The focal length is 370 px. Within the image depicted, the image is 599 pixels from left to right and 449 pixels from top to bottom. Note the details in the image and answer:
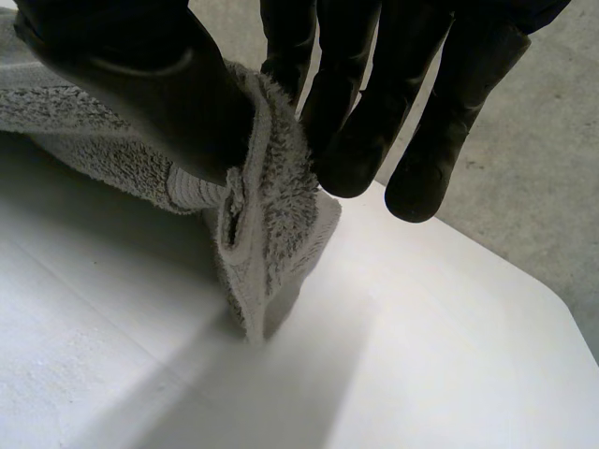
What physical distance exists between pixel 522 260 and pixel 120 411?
640 mm

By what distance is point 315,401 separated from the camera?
8.42 inches

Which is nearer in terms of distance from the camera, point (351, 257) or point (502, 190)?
point (351, 257)

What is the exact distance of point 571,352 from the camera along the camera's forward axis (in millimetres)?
426

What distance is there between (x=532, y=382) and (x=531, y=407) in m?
0.039

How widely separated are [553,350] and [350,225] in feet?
0.870

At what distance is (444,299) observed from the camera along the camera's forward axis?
38.8 centimetres

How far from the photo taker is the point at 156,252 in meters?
0.251

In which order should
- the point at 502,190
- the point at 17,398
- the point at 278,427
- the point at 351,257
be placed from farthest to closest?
the point at 502,190, the point at 351,257, the point at 278,427, the point at 17,398

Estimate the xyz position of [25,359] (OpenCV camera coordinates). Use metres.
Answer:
(-0.120, 0.062, 0.163)

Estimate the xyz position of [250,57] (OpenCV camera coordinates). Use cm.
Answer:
(-8.7, -31.1, 69.6)

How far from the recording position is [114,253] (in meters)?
0.234

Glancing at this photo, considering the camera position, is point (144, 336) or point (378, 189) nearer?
point (144, 336)

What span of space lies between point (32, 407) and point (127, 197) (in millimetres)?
168

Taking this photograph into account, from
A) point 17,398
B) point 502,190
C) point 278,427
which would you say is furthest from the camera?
point 502,190

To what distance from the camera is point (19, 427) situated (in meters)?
0.142

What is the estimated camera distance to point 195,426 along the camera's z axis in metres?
0.172

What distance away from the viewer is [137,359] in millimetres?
186

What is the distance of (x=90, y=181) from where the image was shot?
0.283m

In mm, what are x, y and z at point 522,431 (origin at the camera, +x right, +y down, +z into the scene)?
(167, 156, 270)

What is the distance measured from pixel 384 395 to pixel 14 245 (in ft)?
0.793

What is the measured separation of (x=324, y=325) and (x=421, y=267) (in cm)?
21.2

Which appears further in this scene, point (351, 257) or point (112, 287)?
point (351, 257)
